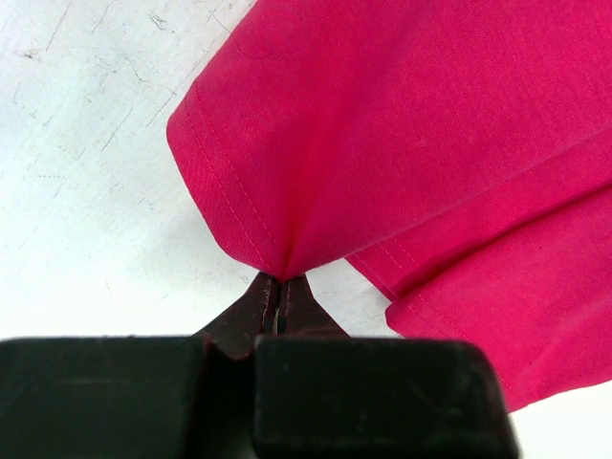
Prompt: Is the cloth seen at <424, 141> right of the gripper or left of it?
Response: Right

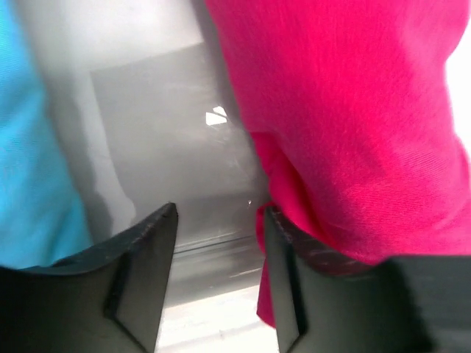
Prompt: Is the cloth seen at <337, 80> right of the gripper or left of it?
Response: Right

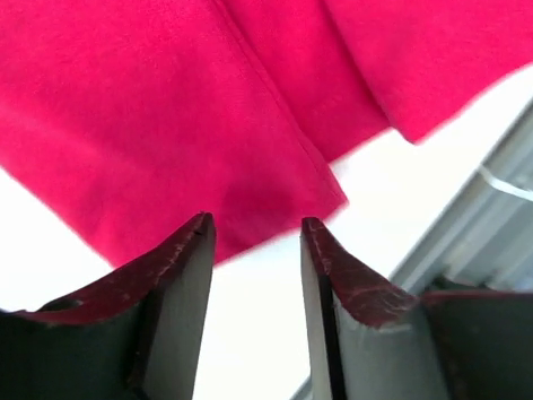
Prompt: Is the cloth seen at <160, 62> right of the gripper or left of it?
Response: Left

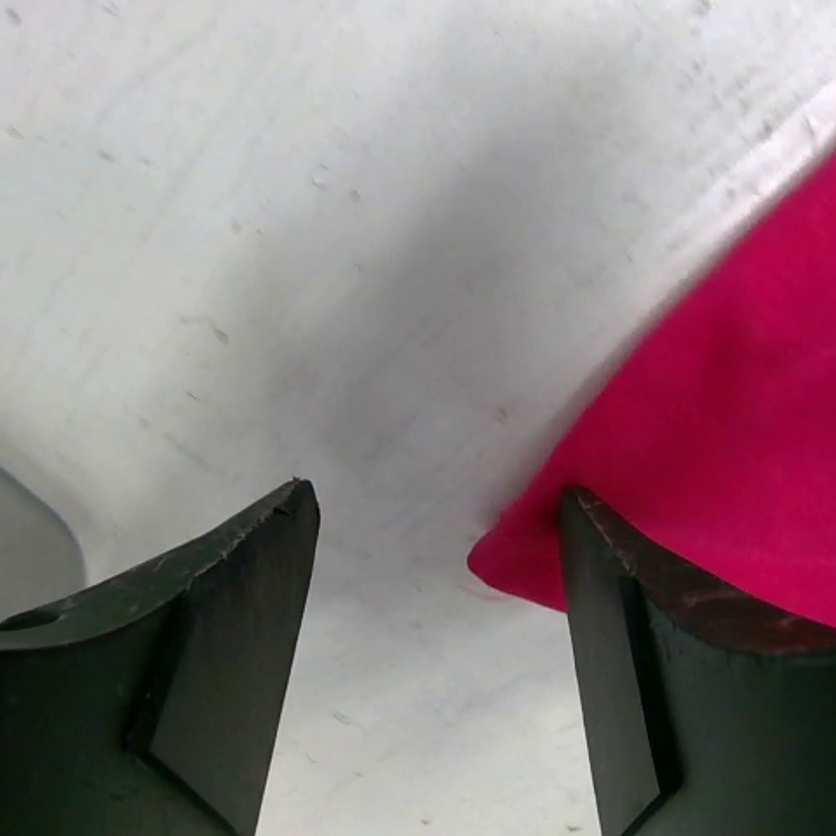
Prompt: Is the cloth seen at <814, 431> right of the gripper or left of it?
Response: Right

